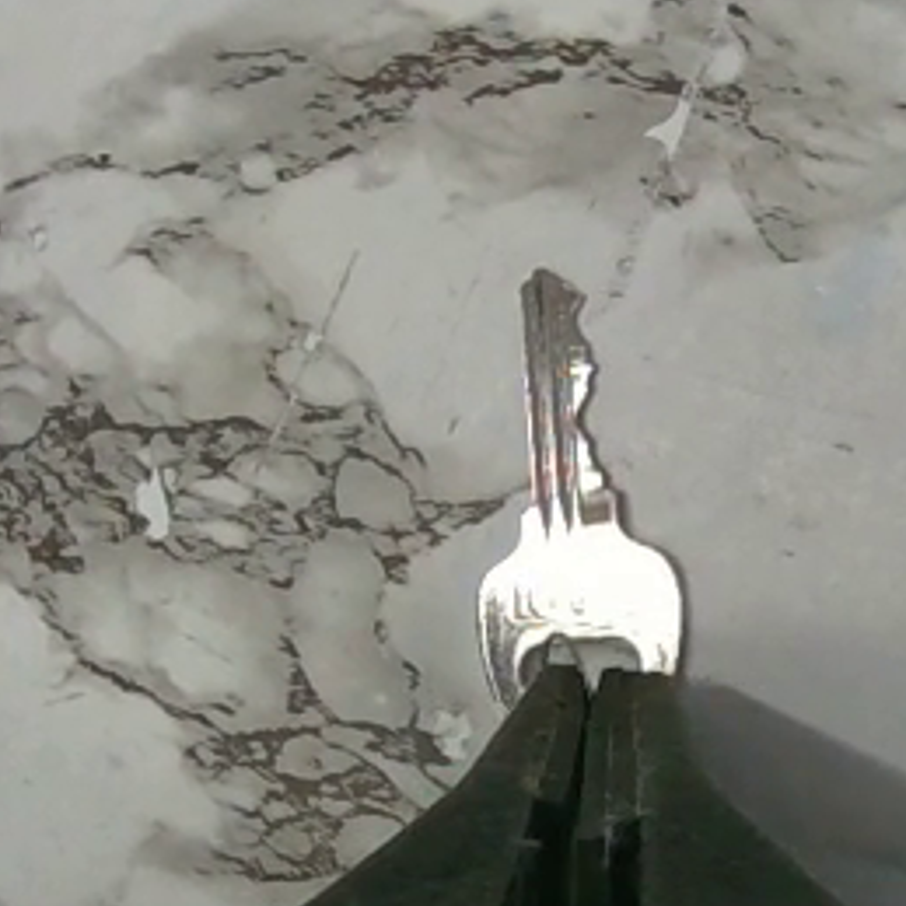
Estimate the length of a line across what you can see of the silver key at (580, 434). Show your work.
Physical size: about 4.1 cm
Edge pixels: (580, 295), (580, 645)
Size in pixels = 645 - 295 = 350 px
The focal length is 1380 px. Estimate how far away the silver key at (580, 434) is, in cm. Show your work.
Depth = focal length * physical size / size in pixels = 1380 * 4.1 / 350 = 16.2 cm
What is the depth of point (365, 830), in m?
0.17
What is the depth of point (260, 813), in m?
0.17
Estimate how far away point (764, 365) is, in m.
0.15
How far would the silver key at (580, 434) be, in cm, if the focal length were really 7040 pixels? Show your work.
Depth = focal length * physical size / size in pixels = 7040 * 4.1 / 350 = 82.5 cm
